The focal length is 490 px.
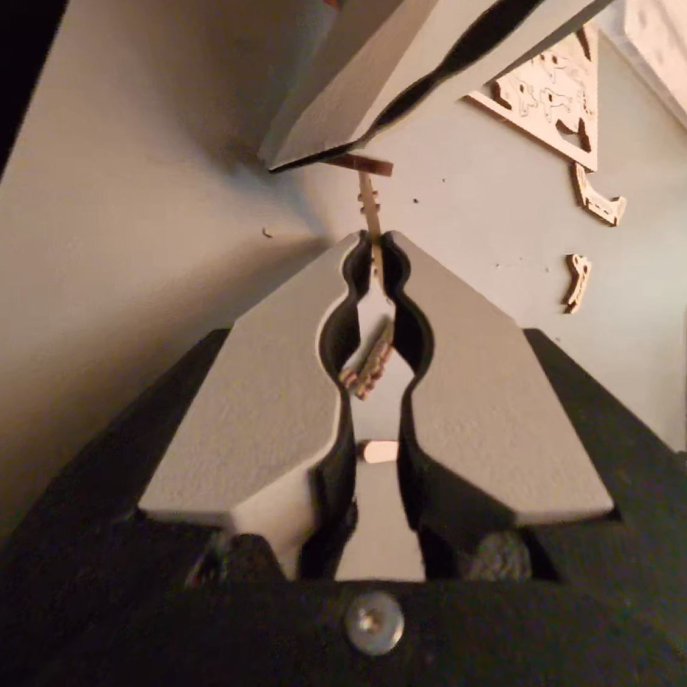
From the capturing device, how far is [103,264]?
0.388 ft

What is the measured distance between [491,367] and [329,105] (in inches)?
2.85

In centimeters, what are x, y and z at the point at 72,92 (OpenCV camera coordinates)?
(-6.2, -5.9, 11.2)

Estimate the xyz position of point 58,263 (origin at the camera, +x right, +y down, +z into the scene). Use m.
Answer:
(-0.063, -0.019, 0.113)

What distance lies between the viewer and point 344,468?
0.08m

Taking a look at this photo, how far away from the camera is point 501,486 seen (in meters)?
0.07

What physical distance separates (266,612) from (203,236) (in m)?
0.10

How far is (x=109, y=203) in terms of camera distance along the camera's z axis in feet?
0.39

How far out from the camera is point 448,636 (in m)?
0.05

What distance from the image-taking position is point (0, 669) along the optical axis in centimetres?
5.6

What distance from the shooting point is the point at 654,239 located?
302 mm

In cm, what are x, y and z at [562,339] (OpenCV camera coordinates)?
(10.9, -0.4, 23.5)

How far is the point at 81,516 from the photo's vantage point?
0.225ft

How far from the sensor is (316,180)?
0.496ft
